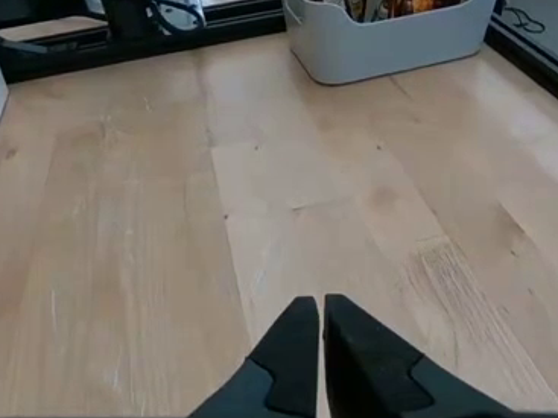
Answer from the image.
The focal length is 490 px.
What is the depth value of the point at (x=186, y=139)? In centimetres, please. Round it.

In this image, the depth of the point at (x=186, y=139) is roughly 44 cm.

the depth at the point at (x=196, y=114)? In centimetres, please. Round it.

Measured from the camera, the point at (x=196, y=114) is 47 cm away.

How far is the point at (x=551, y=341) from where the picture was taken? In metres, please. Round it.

The point at (x=551, y=341) is at a depth of 0.26 m.

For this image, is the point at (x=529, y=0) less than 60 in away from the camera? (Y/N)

N.

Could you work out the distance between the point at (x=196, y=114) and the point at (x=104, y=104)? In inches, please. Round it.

The distance from the point at (x=196, y=114) to the point at (x=104, y=104) is 4 in.

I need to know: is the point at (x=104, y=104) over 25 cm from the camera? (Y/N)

Y.

